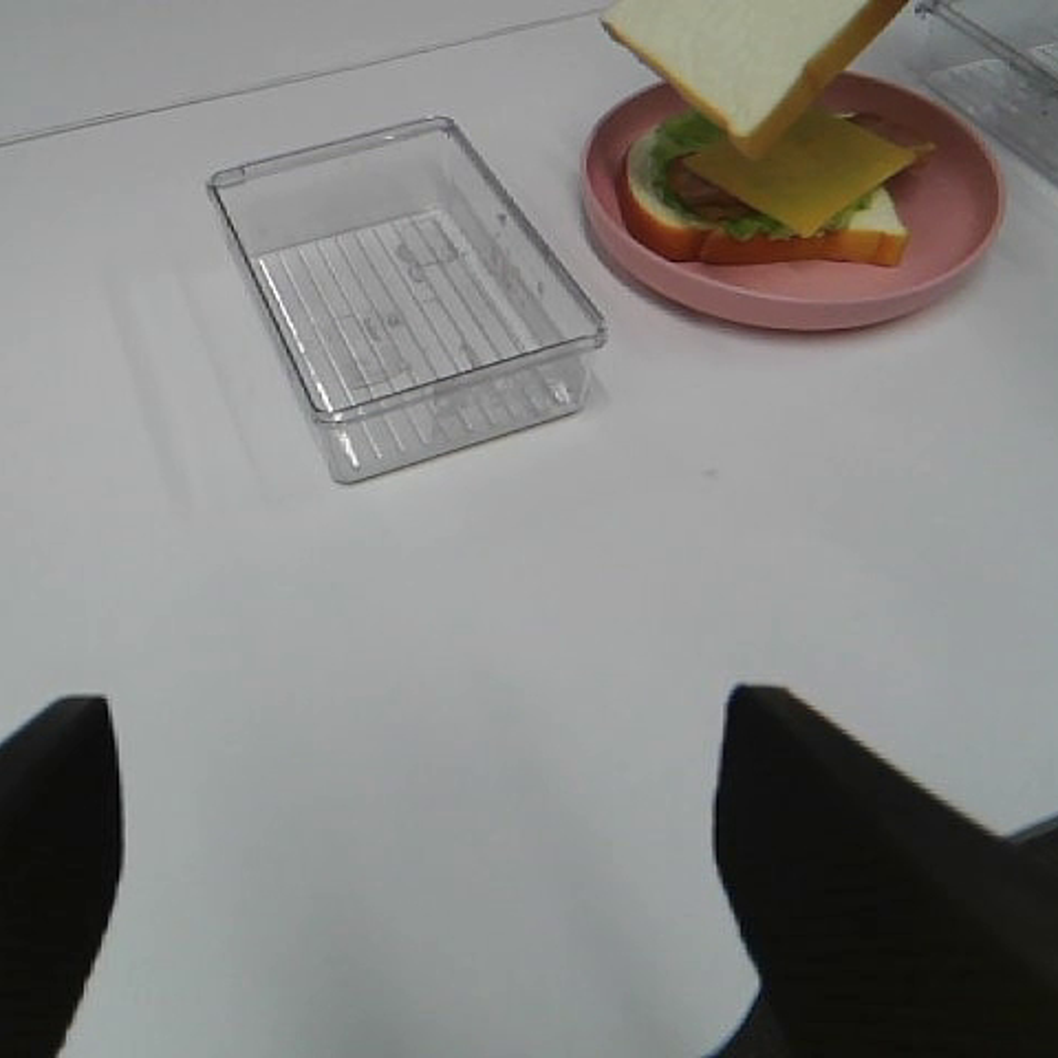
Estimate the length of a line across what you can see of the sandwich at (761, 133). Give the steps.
Physical span ≈ 14.1 cm
Edge pixels: (644, 133), (911, 133)
Span in pixels = 911 - 644 = 267 px
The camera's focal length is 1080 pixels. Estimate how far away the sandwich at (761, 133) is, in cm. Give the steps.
Distance from the camera = focal length · physical span / span in pixels = 1080 · 14.1 / 267 = 57.0 cm
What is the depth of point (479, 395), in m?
0.469
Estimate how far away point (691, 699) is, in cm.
39.8
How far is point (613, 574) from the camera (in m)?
0.437
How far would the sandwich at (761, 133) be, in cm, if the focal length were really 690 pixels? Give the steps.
Distance from the camera = focal length · physical span / span in pixels = 690 · 14.1 / 267 = 36.4 cm
